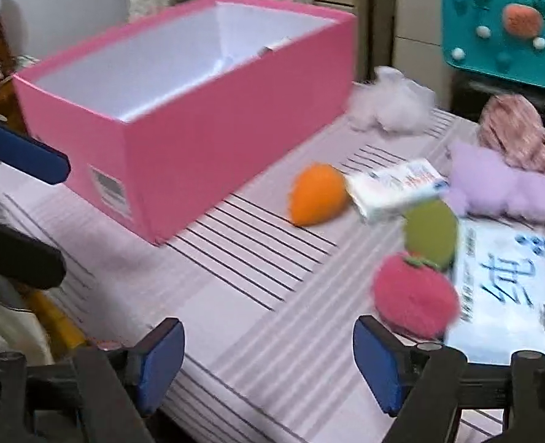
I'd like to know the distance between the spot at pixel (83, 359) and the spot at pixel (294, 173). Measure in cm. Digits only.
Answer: 31.7
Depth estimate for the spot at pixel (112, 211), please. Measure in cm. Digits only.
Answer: 35.3
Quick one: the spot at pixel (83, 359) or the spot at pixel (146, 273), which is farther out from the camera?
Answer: spot at pixel (146, 273)
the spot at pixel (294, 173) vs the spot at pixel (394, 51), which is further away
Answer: spot at pixel (394, 51)
